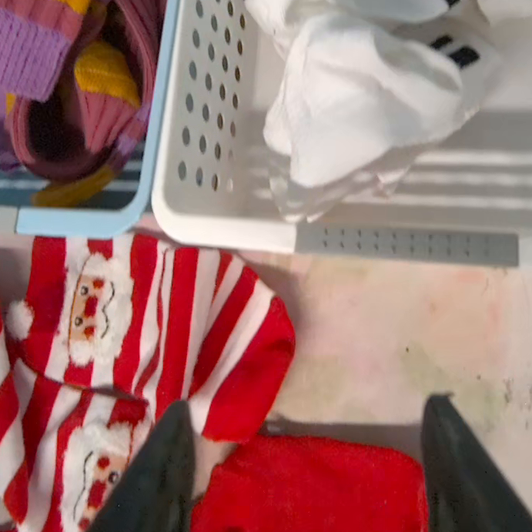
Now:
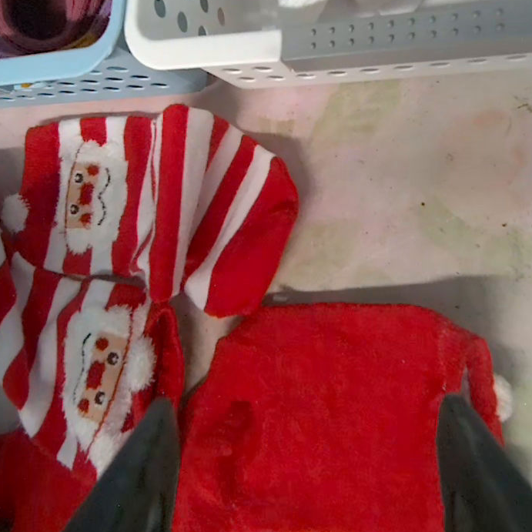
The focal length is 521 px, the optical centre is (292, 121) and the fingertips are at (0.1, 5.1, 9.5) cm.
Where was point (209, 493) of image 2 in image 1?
out of view
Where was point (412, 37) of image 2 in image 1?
[411, 251]
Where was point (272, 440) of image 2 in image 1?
out of view
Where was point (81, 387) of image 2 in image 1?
[81, 506]
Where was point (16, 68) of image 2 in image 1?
[45, 219]
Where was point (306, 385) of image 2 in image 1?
[296, 518]
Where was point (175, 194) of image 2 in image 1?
[184, 332]
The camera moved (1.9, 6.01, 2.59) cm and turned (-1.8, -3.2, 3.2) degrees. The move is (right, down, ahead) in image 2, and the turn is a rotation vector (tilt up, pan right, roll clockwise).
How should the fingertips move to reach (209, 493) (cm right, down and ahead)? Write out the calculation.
Same point in image 1: out of view, so can't triangulate
Estimated depth ≈ 21.6 cm
Right of the camera ≈ -3.5 cm
Down from the camera ≈ 14.4 cm
Offset = (right, down, depth) − fingertips = (-3.5, 14.4, 21.6) − (0.1, 5.1, 9.5) = (-3.6, 9.3, 12.1) cm
Is that point where the fingertips would close? no
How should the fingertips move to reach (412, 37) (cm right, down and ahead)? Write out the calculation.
Same point in image 1: (411, 251)
Lens distortion: small, but non-square pixels can throw off triangulation
Estimated depth ≈ 16.5 cm
Right of the camera ≈ 3.8 cm
Down from the camera ≈ -2.5 cm
Offset = (right, down, depth) − fingertips = (3.8, -2.5, 16.5) − (0.1, 5.1, 9.5) = (3.7, -7.6, 7.0) cm
Is that point where the fingertips would close? no
